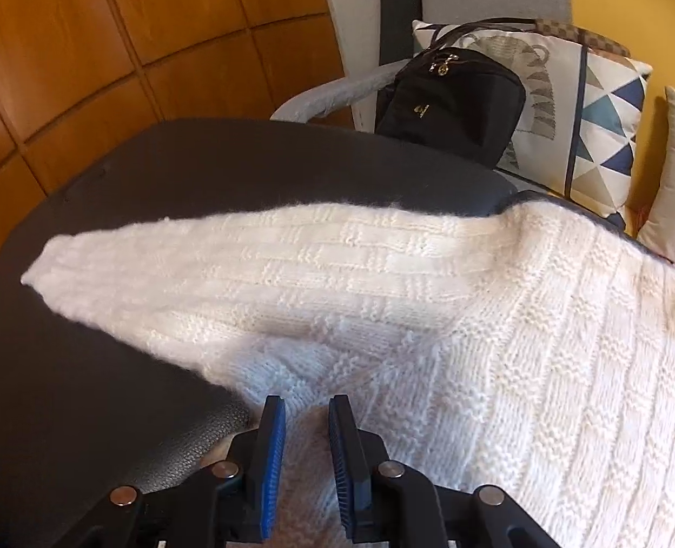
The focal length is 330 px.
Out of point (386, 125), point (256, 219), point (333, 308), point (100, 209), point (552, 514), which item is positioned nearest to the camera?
point (552, 514)

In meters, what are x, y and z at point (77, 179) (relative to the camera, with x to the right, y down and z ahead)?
(-0.548, -0.228, 0.539)

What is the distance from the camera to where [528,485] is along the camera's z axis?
0.083 m

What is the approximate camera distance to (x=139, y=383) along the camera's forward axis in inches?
5.77

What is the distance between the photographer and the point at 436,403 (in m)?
0.111

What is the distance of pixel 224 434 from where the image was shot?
123 millimetres

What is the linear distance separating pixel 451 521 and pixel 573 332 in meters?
0.104

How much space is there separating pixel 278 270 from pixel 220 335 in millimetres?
46

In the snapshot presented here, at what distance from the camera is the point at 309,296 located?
0.156 m

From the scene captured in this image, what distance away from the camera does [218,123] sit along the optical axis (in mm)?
495

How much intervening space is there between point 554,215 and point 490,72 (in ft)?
1.414

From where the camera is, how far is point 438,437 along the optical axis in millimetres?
102

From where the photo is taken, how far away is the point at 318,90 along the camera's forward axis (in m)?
0.572

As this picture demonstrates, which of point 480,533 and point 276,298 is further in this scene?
point 276,298

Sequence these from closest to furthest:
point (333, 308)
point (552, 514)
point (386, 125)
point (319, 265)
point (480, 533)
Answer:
point (480, 533), point (552, 514), point (333, 308), point (319, 265), point (386, 125)

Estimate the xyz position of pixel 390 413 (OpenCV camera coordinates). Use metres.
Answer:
(0.020, 0.050, 0.113)

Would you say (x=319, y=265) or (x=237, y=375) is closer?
(x=237, y=375)

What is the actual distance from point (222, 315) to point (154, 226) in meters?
0.158

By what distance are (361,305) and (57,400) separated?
0.647 ft

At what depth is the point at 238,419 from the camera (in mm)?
127

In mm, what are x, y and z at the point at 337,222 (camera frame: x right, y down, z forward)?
(0, -30, 190)

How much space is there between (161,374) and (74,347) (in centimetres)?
9.4

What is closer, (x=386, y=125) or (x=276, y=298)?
(x=276, y=298)
